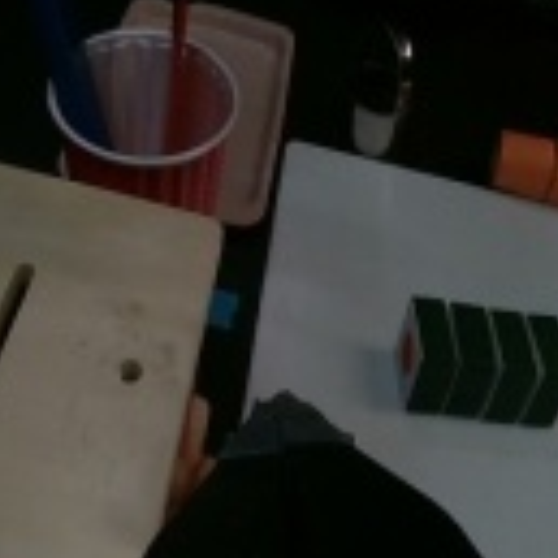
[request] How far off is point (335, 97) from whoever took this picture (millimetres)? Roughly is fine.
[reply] 605
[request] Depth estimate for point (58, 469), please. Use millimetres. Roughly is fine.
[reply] 225
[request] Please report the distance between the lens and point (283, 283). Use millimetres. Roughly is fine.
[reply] 455
